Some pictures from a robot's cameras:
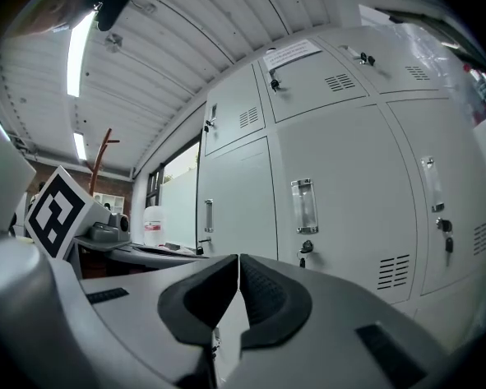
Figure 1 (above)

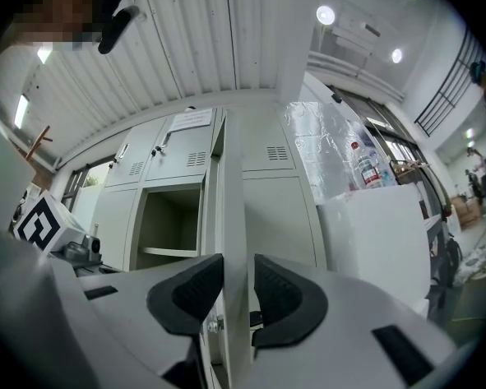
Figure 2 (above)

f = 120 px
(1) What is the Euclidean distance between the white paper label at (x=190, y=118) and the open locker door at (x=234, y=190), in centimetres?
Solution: 62.3
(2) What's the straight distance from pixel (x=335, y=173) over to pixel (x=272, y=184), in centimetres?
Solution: 29.1
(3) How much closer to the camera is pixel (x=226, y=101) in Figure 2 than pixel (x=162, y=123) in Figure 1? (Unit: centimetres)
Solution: 63.2
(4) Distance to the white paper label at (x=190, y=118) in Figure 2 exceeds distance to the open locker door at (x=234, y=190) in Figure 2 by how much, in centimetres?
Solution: 41.8
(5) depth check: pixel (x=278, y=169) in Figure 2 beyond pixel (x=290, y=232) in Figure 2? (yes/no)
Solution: yes
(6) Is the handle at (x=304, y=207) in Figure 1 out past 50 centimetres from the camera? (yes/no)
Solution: no
